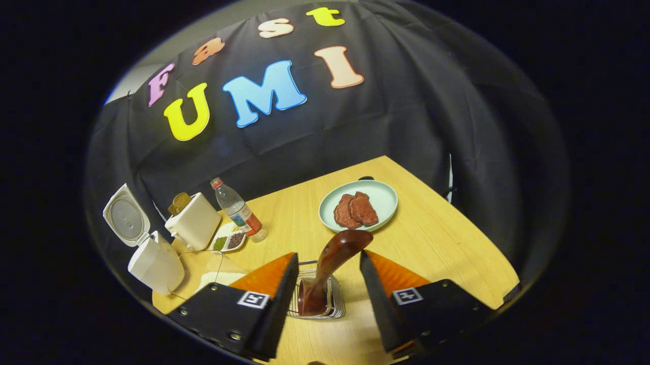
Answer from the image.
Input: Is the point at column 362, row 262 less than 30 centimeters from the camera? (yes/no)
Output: Yes.
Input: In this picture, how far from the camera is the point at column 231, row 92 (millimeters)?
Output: 553 millimeters.
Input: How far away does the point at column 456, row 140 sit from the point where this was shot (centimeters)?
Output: 46.9 centimeters.
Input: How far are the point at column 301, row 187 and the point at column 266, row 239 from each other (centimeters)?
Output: 27.7 centimeters.
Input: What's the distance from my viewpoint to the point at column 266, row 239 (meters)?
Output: 0.414 meters.
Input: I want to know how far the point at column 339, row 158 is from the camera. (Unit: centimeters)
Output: 76.9 centimeters.
